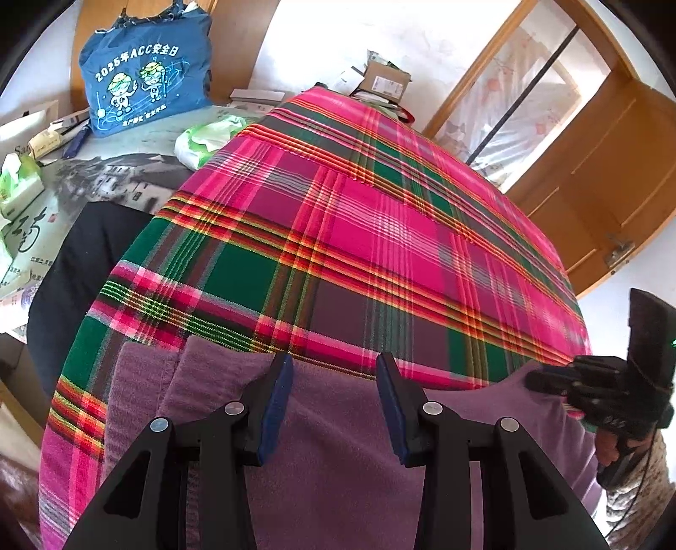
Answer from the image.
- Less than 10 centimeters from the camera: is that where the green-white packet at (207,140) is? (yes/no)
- no
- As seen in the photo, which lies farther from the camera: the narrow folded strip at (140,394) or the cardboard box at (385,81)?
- the cardboard box
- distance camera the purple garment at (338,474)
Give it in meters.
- 0.097 meters
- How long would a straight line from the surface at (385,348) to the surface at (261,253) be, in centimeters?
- 9.6 centimeters
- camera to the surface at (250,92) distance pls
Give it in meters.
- 0.886 meters
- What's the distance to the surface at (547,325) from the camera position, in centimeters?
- 28.0 centimeters
